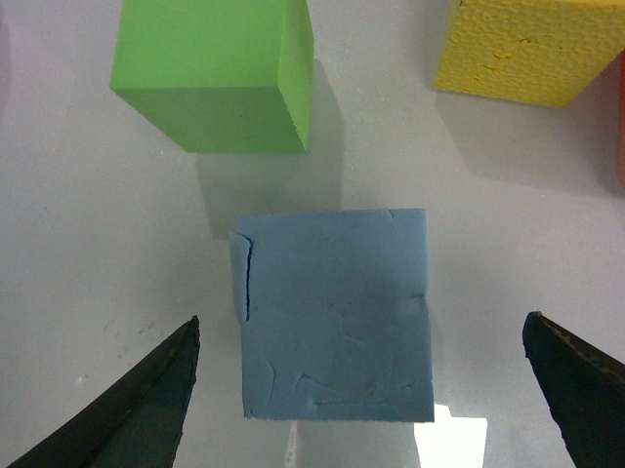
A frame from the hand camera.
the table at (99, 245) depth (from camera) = 7.8 inches.
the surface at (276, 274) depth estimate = 4.6 inches.
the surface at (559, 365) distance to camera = 3.4 inches.
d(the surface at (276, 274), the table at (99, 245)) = 5.1 inches.
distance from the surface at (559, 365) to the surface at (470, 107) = 5.5 inches.
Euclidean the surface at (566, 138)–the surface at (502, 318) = 3.5 inches.
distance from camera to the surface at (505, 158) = 7.2 inches.
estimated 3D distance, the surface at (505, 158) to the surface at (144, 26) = 6.4 inches.
